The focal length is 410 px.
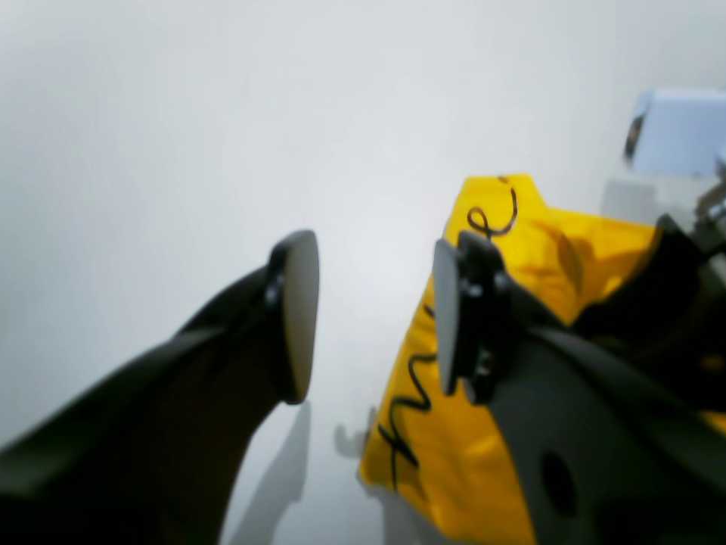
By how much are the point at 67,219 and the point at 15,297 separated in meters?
0.054

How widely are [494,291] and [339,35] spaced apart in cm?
27.2

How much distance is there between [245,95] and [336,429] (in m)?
0.224

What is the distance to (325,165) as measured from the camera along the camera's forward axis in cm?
26.8

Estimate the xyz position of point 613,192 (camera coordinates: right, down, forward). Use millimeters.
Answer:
(161, -51, 255)

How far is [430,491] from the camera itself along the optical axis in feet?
0.659

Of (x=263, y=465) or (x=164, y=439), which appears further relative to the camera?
(x=263, y=465)

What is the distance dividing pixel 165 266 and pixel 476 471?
20.9 centimetres

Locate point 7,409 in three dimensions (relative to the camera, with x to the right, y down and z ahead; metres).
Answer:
(-0.198, 0.077, 0.235)

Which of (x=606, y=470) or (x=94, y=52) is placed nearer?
(x=606, y=470)

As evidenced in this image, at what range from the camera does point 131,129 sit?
280 millimetres

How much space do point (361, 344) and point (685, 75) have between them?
0.298 metres

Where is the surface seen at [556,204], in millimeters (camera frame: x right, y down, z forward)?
(123, -43, 255)

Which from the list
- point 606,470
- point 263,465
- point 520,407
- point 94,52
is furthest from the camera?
point 94,52

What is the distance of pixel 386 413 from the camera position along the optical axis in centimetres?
21.8

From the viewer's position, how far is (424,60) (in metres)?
0.288

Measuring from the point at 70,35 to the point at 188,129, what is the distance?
0.123 m

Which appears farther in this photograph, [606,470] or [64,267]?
[64,267]

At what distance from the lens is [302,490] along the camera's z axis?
0.219 meters

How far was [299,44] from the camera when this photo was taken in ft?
0.964

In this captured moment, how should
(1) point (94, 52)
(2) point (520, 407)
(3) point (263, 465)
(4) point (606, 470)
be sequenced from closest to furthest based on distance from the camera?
(4) point (606, 470), (2) point (520, 407), (3) point (263, 465), (1) point (94, 52)

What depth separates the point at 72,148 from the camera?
0.278m

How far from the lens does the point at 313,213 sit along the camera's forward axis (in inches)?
10.23
